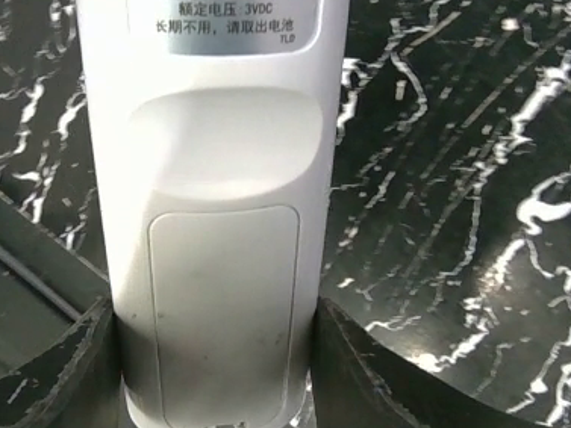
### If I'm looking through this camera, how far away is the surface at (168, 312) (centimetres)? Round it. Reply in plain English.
In this image, the depth of the surface at (168, 312) is roughly 11 cm.

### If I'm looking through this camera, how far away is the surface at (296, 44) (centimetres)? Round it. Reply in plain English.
In this image, the depth of the surface at (296, 44) is roughly 9 cm.

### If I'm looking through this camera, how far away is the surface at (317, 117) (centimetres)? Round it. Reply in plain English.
In this image, the depth of the surface at (317, 117) is roughly 10 cm.

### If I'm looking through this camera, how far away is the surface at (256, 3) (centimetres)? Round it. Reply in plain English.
In this image, the depth of the surface at (256, 3) is roughly 9 cm.

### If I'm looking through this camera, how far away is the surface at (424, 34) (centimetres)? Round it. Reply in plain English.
In this image, the depth of the surface at (424, 34) is roughly 34 cm.

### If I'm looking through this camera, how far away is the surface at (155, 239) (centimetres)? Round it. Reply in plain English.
In this image, the depth of the surface at (155, 239) is roughly 11 cm.

